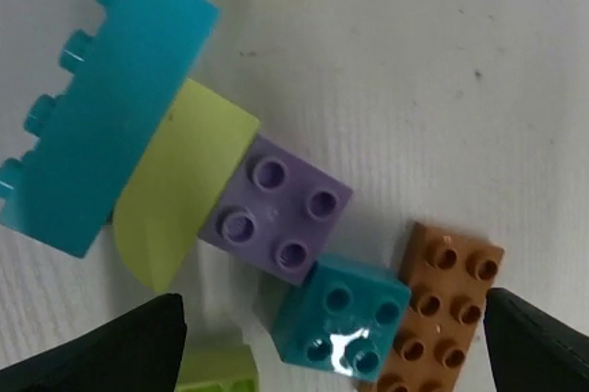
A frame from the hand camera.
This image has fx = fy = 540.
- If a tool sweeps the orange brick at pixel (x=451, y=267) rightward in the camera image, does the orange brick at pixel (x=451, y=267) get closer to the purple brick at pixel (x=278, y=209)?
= no
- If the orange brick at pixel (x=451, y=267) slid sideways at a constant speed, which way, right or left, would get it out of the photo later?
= left
